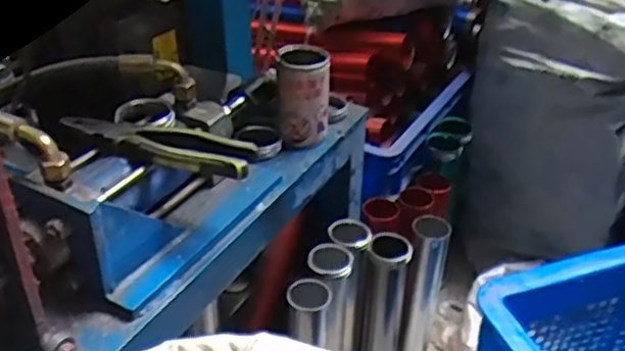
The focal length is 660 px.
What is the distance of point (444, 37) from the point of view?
130.5 centimetres

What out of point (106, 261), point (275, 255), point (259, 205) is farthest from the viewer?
point (275, 255)

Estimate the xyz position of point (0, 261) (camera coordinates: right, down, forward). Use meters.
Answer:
(-0.229, 0.063, 0.488)

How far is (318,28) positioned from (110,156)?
526mm

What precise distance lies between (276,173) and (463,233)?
702 millimetres

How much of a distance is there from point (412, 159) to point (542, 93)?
0.26 meters

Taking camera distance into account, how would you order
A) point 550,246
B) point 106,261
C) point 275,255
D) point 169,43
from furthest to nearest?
1. point 550,246
2. point 275,255
3. point 169,43
4. point 106,261

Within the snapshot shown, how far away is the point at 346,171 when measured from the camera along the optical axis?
93.3cm

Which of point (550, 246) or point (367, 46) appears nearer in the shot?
point (367, 46)

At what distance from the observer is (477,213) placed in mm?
1336

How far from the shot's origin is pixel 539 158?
121.2 cm

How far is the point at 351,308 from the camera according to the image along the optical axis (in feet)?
3.03

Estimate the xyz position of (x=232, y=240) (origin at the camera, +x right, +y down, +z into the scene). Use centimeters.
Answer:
(-8.3, 6.7, 68.9)

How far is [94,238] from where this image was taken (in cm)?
55.1

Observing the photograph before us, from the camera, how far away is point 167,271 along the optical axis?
62.2 centimetres

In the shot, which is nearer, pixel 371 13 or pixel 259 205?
pixel 259 205

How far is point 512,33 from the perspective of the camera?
46.28 inches

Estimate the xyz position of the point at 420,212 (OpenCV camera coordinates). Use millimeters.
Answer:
(160, 55, 985)

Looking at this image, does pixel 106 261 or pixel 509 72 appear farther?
pixel 509 72

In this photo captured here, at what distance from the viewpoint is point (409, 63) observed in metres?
1.20

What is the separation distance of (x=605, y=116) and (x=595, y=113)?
1.5 cm

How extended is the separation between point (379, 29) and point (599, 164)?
0.45m

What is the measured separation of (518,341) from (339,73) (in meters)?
0.59
